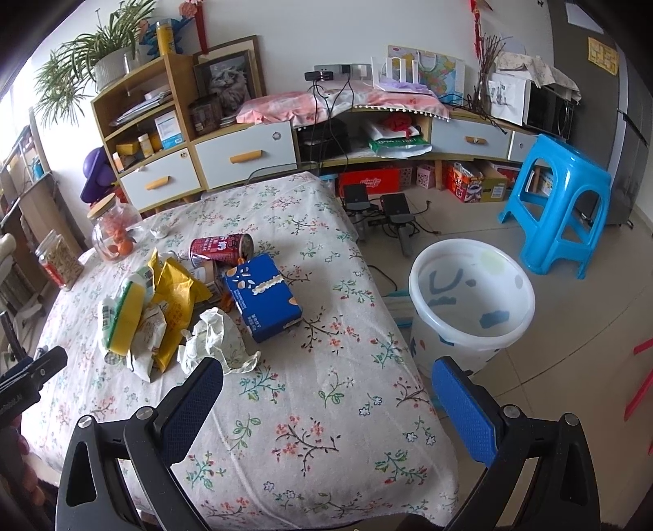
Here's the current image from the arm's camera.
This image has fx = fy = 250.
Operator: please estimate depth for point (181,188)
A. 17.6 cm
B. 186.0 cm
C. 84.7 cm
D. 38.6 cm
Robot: C
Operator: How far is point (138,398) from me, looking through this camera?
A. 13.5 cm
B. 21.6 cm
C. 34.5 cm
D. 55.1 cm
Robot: B
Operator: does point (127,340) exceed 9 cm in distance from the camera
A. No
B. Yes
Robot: B
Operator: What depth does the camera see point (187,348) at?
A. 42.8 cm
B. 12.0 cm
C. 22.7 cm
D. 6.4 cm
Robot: C
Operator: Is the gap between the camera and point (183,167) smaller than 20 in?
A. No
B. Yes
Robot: A
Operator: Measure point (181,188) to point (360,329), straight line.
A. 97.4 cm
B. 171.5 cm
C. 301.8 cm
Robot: A
